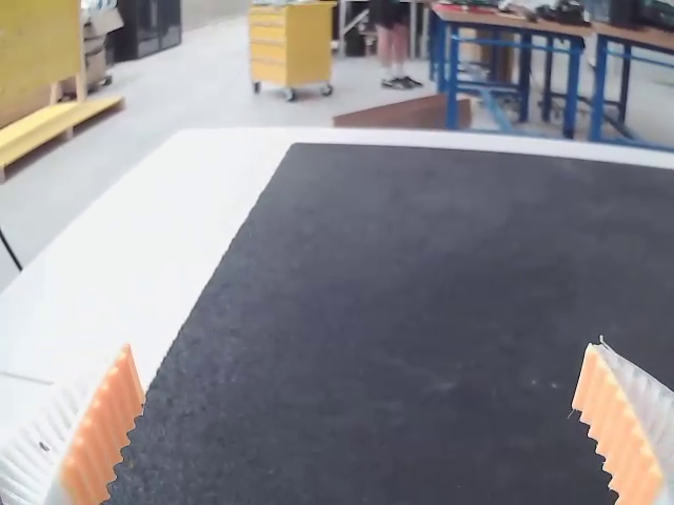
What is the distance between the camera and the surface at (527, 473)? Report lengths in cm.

33 centimeters.

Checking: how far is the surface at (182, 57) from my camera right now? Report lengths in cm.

Looks like 757 centimeters.

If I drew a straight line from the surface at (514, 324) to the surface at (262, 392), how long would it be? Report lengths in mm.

That's roughly 221 millimeters.

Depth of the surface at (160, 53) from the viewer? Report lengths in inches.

313 inches or so.

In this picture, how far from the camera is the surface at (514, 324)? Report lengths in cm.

Roughly 49 centimeters from the viewpoint.

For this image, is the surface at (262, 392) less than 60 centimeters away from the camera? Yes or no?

yes

